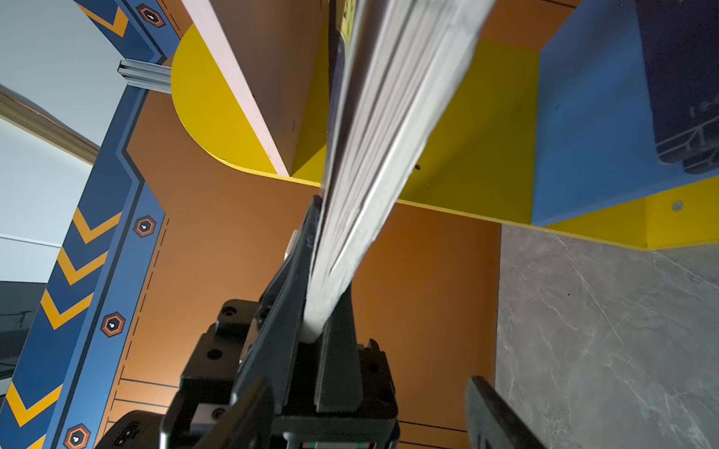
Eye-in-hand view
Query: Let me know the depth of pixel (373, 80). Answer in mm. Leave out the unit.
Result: 61
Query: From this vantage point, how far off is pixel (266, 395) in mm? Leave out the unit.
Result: 89
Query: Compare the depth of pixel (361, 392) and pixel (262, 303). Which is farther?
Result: pixel (262, 303)
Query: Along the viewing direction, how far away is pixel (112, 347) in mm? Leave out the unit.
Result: 599
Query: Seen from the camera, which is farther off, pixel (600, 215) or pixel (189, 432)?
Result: pixel (600, 215)
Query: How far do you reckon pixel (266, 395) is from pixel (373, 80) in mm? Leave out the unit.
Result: 89
